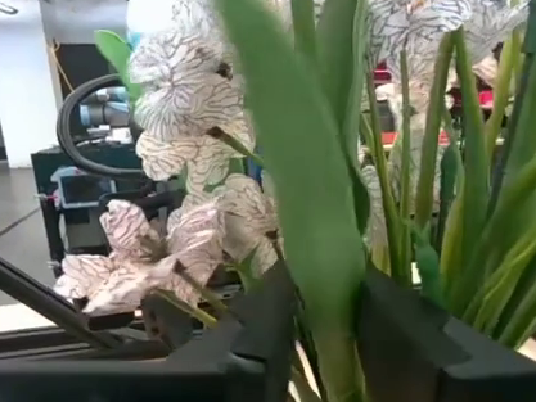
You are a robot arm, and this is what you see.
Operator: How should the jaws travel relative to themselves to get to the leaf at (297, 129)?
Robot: Left 0.8 cm; up 4.0 cm; back 1.1 cm.
